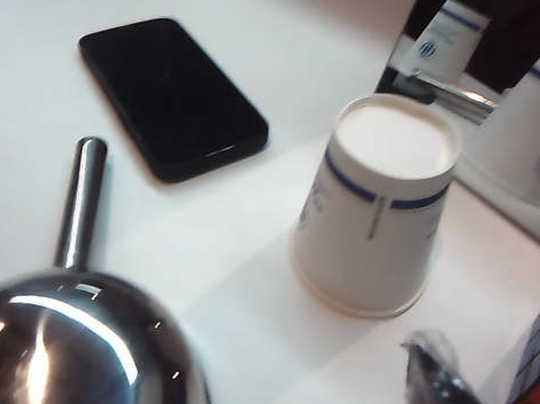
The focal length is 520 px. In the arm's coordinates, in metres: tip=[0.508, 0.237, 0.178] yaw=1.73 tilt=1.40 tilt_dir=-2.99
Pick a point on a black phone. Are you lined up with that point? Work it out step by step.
Black phone: at (191, 123)
Where the gripper would land if lowered straight down: below the picture
Offset right in the picture ≈ -0.028 m
Offset up in the picture ≈ 0.211 m
Picture right, in the arm's axes = (cos(yaw), sin(yaw)) = (cos(1.73), sin(1.73)) = (-0.159, 0.987)
Picture up, in the arm's axes = (-sin(yaw), cos(yaw)) = (-0.987, -0.159)
Move = offset right · picture right + offset up · picture up = -0.028 · (-0.159, 0.987) + 0.211 · (-0.987, -0.159) = (-0.204, -0.061) m
New position = tip + move = (0.508, 0.237) + (-0.204, -0.061) = (0.304, 0.176) m
Length of the move = √((-0.204)² + (-0.061)²) = 0.213 m
Lined up (within 0.02 m)? 0.213 ≥ 0.02, so no
